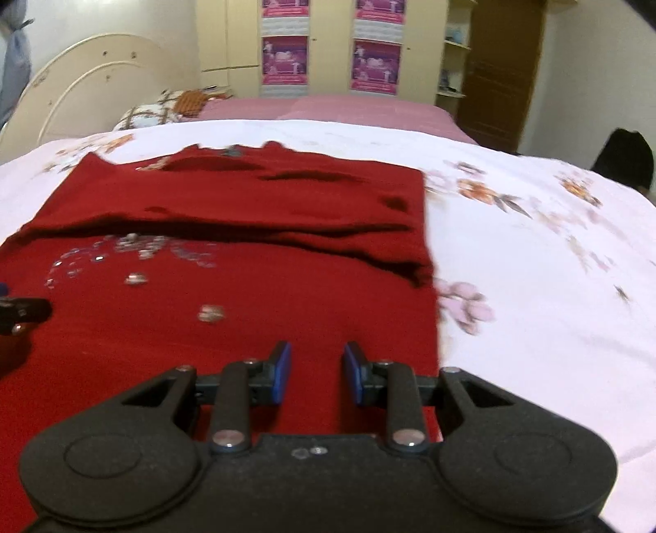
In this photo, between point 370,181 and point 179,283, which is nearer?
point 179,283

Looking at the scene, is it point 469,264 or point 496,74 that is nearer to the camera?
point 469,264

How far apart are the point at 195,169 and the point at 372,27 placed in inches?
96.76

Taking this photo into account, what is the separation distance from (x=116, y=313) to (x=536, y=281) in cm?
32.5

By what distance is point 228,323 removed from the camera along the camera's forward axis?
169mm

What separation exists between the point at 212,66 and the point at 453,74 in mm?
2254

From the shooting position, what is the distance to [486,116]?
250.1cm

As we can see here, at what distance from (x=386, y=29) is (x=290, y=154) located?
240.6 centimetres

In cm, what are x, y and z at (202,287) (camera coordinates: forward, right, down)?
(18.8, -7.7, 0.5)

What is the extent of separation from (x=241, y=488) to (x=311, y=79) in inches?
107.29

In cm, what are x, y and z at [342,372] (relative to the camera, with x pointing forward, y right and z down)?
(14.5, 1.0, 4.6)

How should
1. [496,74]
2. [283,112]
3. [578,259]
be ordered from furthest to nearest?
1. [496,74]
2. [283,112]
3. [578,259]

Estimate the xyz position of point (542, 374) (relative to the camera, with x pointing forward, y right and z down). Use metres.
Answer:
(0.153, 0.143, 0.062)

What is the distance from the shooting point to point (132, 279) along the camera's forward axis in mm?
189

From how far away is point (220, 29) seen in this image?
1.835m

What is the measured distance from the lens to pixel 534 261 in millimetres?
237

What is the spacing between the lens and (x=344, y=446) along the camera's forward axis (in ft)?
0.185

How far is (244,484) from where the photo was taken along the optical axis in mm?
45

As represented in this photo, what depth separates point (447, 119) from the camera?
4.884 feet

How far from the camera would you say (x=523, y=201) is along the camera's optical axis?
31.5cm

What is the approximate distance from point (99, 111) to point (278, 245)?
1.752 meters

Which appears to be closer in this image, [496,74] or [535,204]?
[535,204]

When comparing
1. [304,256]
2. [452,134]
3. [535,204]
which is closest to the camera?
[304,256]
